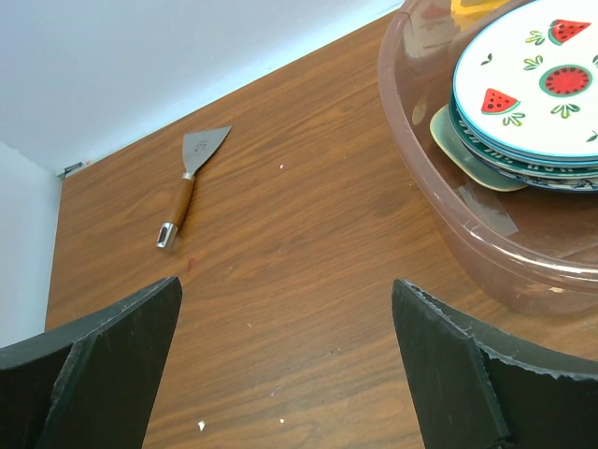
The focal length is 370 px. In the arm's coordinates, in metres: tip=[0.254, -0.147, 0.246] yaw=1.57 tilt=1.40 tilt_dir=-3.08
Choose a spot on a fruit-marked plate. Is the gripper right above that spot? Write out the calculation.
Fruit-marked plate: at (526, 83)
Going straight down, the gripper lands at: (377, 378)
Offset right in the image: about 0.185 m
Offset up in the image: about 0.247 m
Image right, in the arm's axes = (cos(yaw), sin(yaw)) = (cos(1.57), sin(1.57)) = (0.001, 1.000)
Image up, in the arm's axes = (-sin(yaw), cos(yaw)) = (-1.000, 0.001)
Move = offset right * image right + offset up * image up = 0.185 * (0.001, 1.000) + 0.247 * (-1.000, 0.001) = (-0.247, 0.185) m
Goal = tip + move = (0.254, -0.147) + (-0.247, 0.185) = (0.007, 0.038) m
Length of the move = sqrt((-0.247)^2 + 0.185^2) = 0.309 m
Lined up (within 0.02 m)? 0.309 >= 0.02, so no
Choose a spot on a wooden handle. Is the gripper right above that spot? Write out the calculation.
Wooden handle: at (181, 200)
Going straight down, the gripper lands at: (377, 378)
Offset right in the image: about -0.242 m
Offset up in the image: about 0.241 m
Image right, in the arm's axes = (cos(yaw), sin(yaw)) = (cos(1.57), sin(1.57)) = (0.001, 1.000)
Image up, in the arm's axes = (-sin(yaw), cos(yaw)) = (-1.000, 0.001)
Move = offset right * image right + offset up * image up = -0.242 * (0.001, 1.000) + 0.241 * (-1.000, 0.001) = (-0.241, -0.242) m
Goal = tip + move = (0.254, -0.147) + (-0.241, -0.242) = (0.013, -0.389) m
Length of the move = sqrt((-0.241)^2 + (-0.242)^2) = 0.342 m
Lined up (within 0.02 m)? 0.342 >= 0.02, so no
